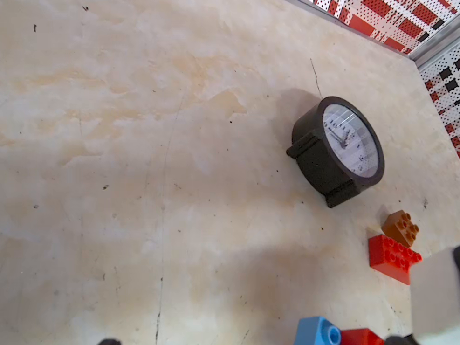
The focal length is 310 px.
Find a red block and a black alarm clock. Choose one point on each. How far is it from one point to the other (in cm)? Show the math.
Red block: at (393, 258), depth ≈ 33.3 cm
Black alarm clock: at (337, 151), depth ≈ 34.3 cm
Gap in the image plane ≈ 12.0 cm
Depth gap = 34.3 − 33.3 = 1.0 cm
Straight-line distance = √(gap in the image plane² + depth gap²) = √(12.0² + 1.0²) = 12.0 cm
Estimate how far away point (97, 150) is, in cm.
22.3
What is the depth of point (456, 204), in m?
0.522
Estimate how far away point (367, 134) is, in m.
0.370
